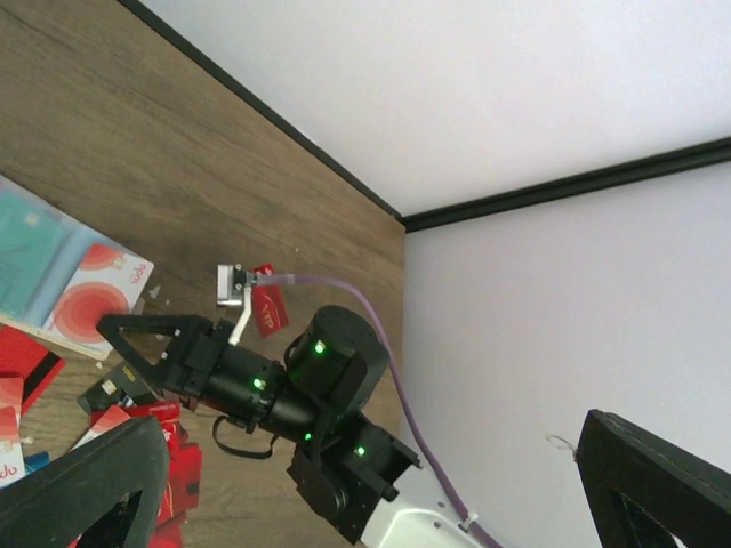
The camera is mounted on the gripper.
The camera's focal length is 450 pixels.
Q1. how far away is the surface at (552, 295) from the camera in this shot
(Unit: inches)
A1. 31.0 in

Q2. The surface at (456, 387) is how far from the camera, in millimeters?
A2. 827 mm

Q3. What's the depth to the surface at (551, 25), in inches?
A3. 20.5 in

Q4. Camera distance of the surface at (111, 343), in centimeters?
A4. 36.2 cm

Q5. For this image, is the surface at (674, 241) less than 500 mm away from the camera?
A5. No

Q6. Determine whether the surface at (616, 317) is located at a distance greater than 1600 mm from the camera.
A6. No

